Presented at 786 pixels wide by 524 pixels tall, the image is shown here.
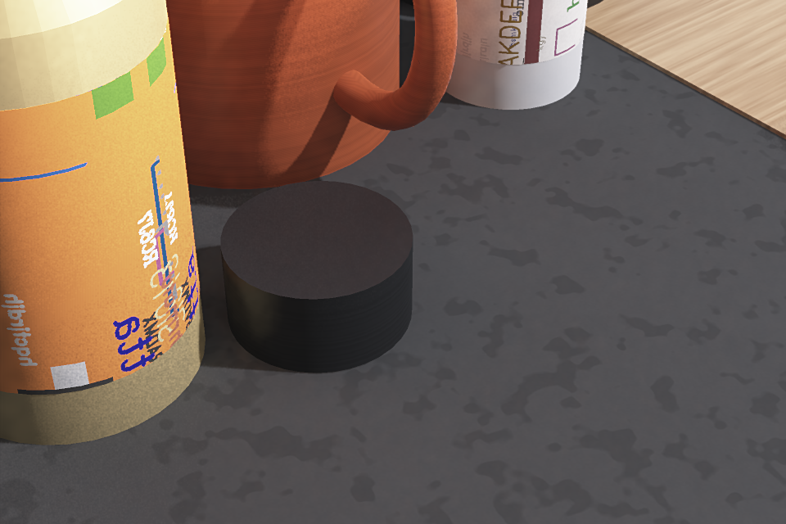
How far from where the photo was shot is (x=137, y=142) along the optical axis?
0.836ft

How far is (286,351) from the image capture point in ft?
0.989

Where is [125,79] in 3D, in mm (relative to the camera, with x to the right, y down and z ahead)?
(-48, -33, 245)

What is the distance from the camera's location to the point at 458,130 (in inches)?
15.02

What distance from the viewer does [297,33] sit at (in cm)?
33.4

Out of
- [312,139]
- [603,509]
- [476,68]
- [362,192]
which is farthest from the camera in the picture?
[476,68]

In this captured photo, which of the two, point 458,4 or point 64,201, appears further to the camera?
point 458,4

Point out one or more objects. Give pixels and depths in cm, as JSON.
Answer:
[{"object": "cap", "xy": [318, 275], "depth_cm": 29.7}]

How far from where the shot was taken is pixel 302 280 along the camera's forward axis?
295mm

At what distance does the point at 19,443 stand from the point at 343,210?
8.9 centimetres

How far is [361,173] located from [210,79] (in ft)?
0.166

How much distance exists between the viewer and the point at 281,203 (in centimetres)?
31.7

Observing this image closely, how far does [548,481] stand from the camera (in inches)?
11.00

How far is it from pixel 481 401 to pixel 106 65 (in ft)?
0.367

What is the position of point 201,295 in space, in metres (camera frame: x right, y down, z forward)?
(-0.046, 0.008, 0.326)

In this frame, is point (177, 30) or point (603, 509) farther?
point (177, 30)

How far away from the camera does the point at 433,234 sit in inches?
13.55

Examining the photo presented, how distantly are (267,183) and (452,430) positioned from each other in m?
0.100
